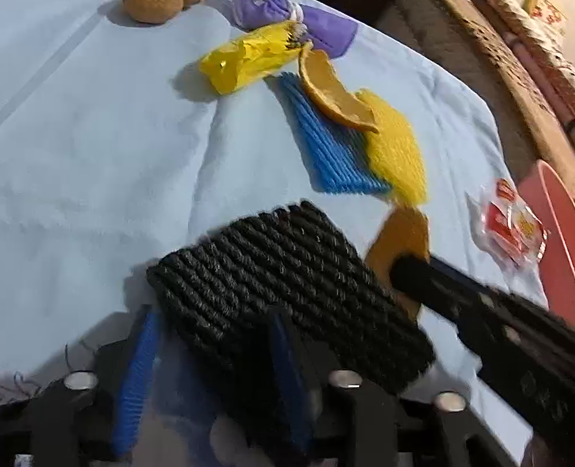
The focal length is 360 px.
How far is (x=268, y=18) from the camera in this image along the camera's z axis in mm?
227

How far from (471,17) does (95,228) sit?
120.3cm

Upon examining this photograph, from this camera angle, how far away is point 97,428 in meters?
0.063

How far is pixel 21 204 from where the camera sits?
0.114 m

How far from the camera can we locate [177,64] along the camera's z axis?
0.187 meters

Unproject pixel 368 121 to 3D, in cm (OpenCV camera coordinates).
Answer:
(5.2, -6.8, 21.1)

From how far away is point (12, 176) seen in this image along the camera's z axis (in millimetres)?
115

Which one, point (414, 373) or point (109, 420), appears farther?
point (414, 373)

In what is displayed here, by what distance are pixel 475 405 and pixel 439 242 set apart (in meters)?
0.113

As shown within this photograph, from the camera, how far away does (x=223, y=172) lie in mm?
169

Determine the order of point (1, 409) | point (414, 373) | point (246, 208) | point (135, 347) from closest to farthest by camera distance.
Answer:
point (1, 409) → point (135, 347) → point (414, 373) → point (246, 208)

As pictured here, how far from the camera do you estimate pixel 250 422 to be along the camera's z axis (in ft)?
0.387

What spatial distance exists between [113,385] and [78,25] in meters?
0.207

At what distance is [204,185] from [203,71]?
0.070 metres

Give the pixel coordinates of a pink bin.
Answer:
(566, 254)

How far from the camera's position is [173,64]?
18.6 centimetres

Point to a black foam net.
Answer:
(287,289)

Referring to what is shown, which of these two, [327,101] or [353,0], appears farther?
[353,0]

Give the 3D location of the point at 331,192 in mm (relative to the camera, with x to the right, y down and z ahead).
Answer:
(25, -23, 198)
